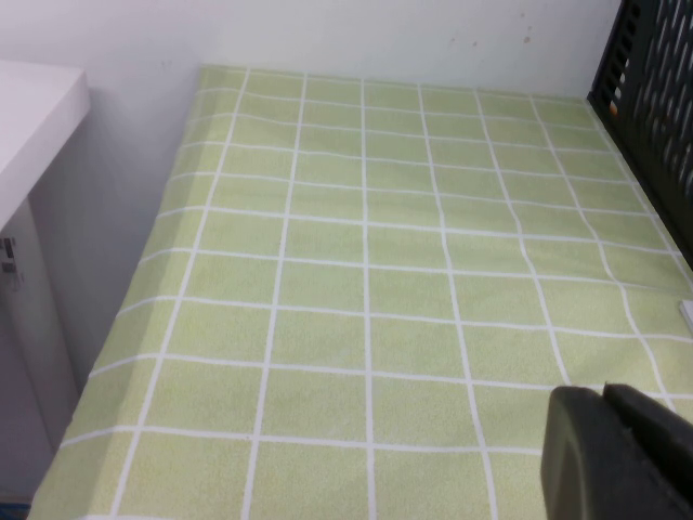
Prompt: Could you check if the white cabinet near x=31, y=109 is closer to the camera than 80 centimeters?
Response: Yes

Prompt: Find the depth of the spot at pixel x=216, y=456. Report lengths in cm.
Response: 27.1 centimeters

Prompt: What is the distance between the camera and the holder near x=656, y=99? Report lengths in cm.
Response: 49.0 centimeters

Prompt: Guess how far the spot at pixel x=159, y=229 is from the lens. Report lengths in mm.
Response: 391 millimeters

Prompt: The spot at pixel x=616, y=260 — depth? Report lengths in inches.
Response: 16.2 inches

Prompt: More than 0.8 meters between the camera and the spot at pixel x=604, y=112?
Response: No

